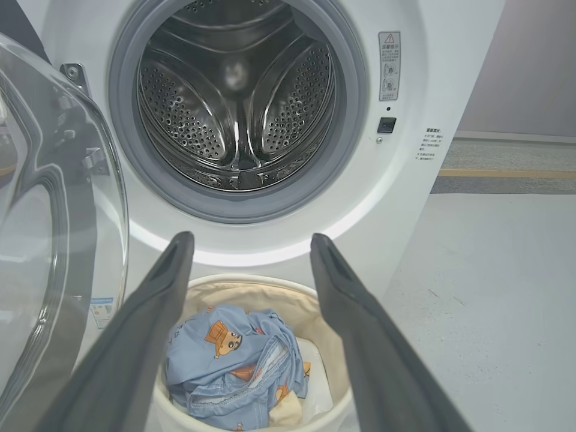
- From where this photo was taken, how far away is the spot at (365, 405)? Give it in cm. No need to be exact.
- ~7 cm
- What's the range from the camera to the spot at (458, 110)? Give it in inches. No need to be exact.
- ~16 in
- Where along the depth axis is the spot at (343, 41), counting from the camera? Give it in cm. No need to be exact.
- ~35 cm
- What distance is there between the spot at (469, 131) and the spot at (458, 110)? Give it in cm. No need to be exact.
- ~136 cm
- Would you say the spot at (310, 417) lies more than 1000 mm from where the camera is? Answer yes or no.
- no
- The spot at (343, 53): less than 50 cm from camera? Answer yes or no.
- yes
